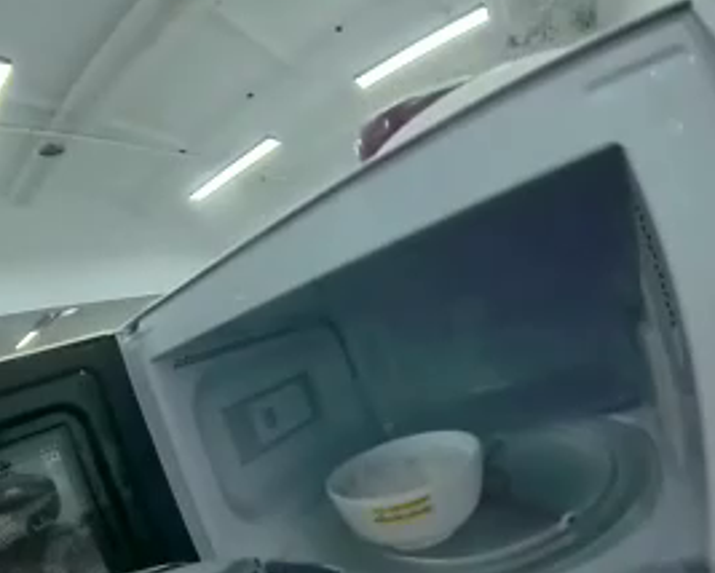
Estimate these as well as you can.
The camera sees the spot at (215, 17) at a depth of 2.80 m.
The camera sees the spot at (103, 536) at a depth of 0.20 m.
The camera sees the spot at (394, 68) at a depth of 3.46 m.
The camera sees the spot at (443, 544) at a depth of 0.22 m.
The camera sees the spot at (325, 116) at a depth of 4.53 m.
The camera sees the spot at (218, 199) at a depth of 4.93 m.
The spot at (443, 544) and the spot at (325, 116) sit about 4.80 m from each other.
